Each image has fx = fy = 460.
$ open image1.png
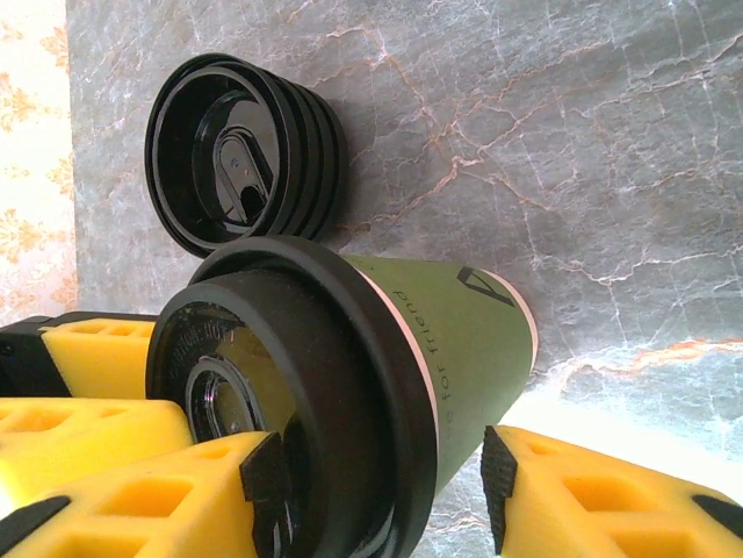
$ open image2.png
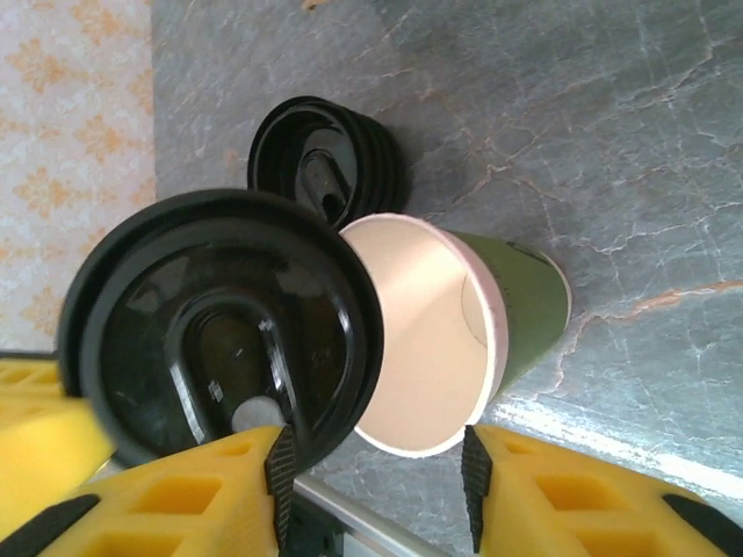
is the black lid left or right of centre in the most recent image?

Left

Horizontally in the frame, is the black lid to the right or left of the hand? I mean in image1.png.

Left

